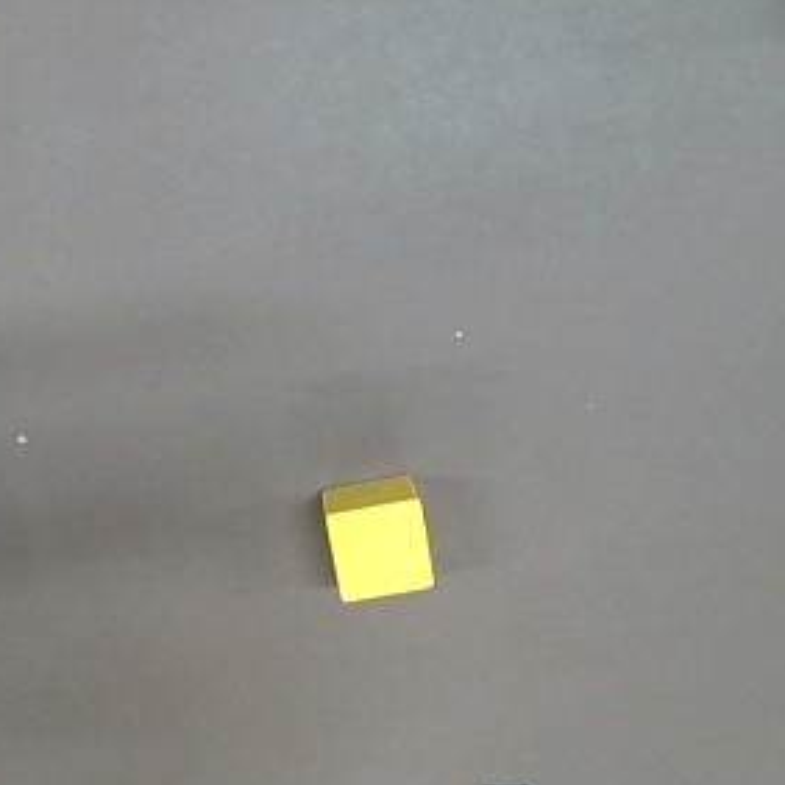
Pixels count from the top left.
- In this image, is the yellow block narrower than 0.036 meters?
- no
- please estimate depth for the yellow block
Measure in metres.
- 0.557 meters
